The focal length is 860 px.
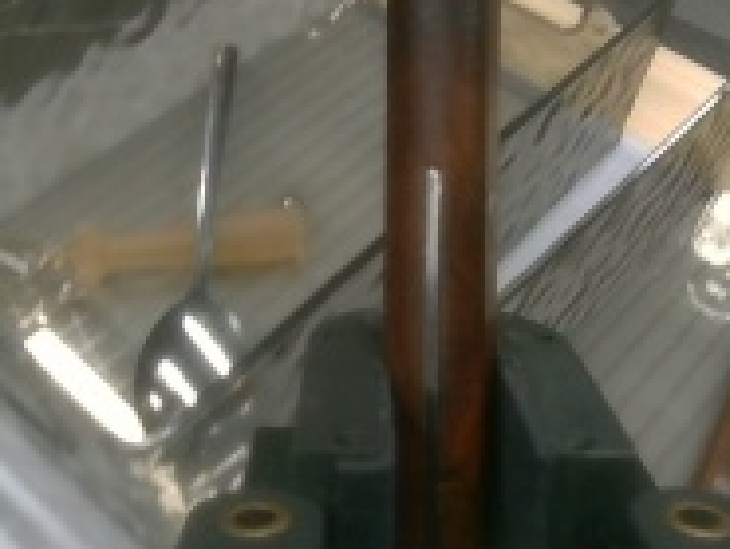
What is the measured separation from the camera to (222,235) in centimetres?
29.8

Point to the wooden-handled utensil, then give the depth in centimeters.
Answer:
[439,223], 7.8 centimeters

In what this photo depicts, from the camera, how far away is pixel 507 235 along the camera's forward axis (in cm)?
30.8

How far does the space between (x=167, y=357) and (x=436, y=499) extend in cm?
21.0

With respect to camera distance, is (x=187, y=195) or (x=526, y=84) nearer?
(x=187, y=195)

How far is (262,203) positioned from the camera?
1.082 ft

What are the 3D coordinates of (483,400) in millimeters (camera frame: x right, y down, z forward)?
(11, 12, 82)

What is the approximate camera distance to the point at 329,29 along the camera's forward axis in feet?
1.313

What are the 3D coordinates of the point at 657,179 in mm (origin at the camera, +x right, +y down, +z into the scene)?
(89, -29, 265)

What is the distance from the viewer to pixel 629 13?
33.5 centimetres

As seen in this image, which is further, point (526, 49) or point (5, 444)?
point (526, 49)

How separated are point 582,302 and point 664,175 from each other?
0.154ft

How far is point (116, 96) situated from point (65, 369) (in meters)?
0.113

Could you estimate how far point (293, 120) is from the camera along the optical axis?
360 millimetres

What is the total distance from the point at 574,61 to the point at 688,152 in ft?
0.328

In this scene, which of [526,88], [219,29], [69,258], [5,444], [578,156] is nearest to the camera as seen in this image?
[5,444]

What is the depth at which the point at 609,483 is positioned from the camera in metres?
0.068

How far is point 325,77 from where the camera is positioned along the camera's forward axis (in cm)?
37.9
